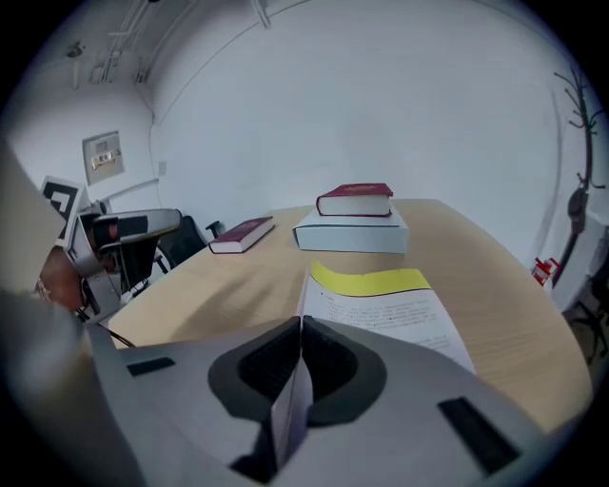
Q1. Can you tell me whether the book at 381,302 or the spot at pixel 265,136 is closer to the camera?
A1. the book at 381,302

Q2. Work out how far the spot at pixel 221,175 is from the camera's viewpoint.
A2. 95.9 cm

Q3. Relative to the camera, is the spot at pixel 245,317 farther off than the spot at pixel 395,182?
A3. nope

